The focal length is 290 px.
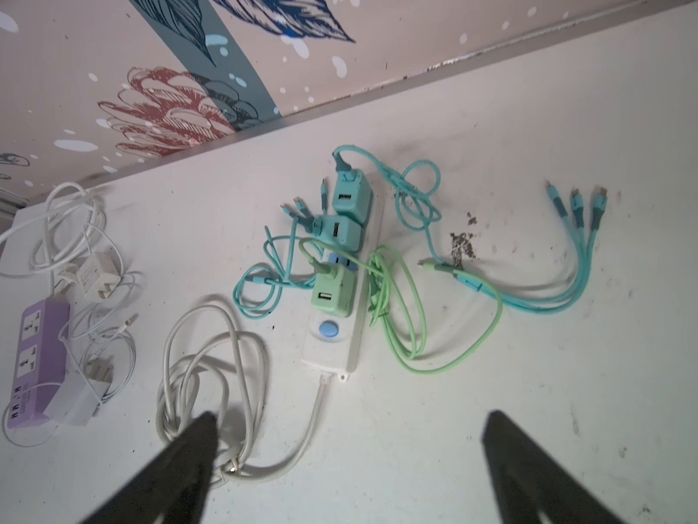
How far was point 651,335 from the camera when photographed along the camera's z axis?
0.234 m

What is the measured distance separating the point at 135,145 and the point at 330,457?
562 millimetres

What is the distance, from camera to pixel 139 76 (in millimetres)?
409

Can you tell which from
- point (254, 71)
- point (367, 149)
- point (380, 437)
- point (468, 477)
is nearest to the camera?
point (468, 477)

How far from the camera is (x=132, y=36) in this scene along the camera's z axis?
1.193 feet

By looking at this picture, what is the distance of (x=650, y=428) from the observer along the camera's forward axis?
8.67 inches

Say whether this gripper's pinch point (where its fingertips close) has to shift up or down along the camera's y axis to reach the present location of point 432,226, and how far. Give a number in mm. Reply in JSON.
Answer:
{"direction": "up", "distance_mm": 86}

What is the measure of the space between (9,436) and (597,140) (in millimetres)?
823

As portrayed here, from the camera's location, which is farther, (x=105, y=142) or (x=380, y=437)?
(x=105, y=142)

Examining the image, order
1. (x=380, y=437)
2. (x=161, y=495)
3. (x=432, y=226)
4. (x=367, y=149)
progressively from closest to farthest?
(x=161, y=495) < (x=380, y=437) < (x=432, y=226) < (x=367, y=149)

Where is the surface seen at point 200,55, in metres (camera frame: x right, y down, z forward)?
(-0.195, -0.255, 0.386)

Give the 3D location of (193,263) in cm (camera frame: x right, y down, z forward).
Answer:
(-21.5, 0.2, 41.2)

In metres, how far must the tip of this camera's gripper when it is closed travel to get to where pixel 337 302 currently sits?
0.160

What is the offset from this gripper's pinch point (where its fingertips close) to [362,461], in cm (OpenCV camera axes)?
(1.2, 12.5, 18.2)

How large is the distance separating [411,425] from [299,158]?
331 millimetres

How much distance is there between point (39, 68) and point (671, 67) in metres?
0.744

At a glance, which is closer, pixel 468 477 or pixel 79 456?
pixel 468 477

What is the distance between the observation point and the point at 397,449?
271mm

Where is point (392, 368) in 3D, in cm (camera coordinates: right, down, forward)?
(4.3, 9.9, 29.2)

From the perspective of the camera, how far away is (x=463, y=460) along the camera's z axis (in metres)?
0.252

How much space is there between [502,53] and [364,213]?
0.274 metres

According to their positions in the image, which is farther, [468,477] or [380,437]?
[380,437]

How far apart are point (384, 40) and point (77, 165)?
588 millimetres

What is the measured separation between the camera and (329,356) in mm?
286

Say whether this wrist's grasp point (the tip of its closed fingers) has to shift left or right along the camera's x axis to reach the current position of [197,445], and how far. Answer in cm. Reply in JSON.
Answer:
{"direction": "left", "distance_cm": 4.2}

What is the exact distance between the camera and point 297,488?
288 millimetres

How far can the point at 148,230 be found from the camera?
1.508 ft
